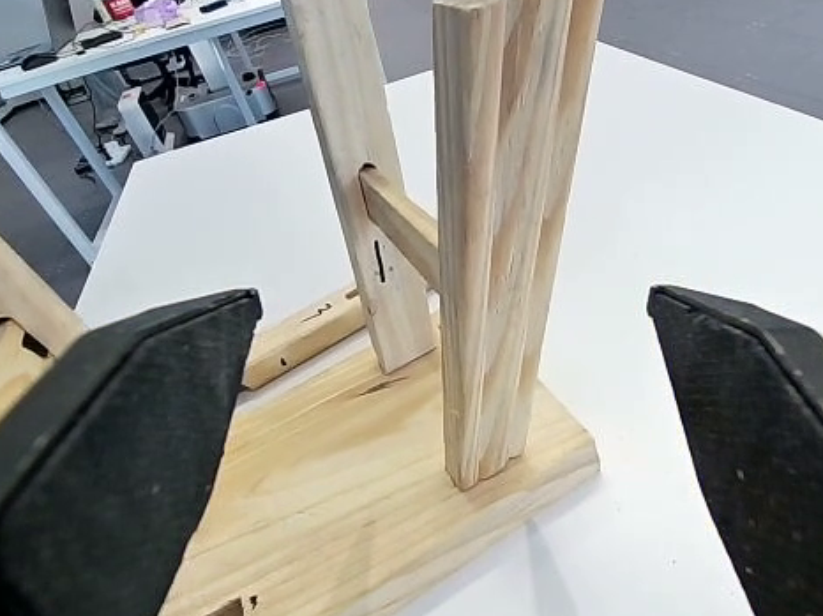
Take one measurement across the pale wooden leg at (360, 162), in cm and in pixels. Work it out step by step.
Real size ~ 3.0 cm
Opposite edges: (326, 170), (395, 154)
Apparent size = sqrt((395 - 326)**2 + (170 - 154)**2) = 71 px
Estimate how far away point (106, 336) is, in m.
0.070
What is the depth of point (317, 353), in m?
0.380
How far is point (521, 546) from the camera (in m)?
0.249
